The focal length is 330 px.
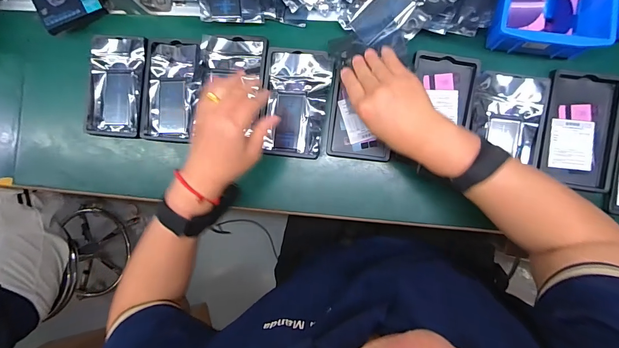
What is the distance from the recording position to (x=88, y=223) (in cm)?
122.5

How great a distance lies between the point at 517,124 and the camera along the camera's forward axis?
0.459 meters

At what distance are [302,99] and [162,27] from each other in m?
0.294

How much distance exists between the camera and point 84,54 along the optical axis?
52.8 cm

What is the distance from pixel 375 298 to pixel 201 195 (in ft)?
0.721

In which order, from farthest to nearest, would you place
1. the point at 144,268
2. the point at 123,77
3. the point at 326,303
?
the point at 123,77 > the point at 144,268 > the point at 326,303

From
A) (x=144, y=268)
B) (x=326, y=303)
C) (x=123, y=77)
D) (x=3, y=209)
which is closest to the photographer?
(x=326, y=303)

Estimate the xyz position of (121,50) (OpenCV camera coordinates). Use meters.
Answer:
(-0.302, -0.198, 0.521)

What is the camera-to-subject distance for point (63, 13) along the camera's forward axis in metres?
0.510

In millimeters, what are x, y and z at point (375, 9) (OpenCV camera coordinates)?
(94, -235, 462)

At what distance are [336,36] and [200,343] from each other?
431 mm

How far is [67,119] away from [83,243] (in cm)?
86.5

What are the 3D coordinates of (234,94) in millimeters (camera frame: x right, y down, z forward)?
(-87, -93, 379)

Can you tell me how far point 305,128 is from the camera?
488 millimetres

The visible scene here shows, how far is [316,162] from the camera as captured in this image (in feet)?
1.632

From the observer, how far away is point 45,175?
0.537m

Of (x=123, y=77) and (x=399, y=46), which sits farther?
(x=123, y=77)

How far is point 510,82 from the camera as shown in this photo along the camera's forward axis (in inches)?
17.86

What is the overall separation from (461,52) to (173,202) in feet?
1.436

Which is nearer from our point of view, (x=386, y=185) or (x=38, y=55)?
(x=386, y=185)

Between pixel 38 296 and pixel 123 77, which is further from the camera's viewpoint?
pixel 38 296

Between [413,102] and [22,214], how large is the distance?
918 mm

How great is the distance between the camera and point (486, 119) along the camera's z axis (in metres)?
0.460
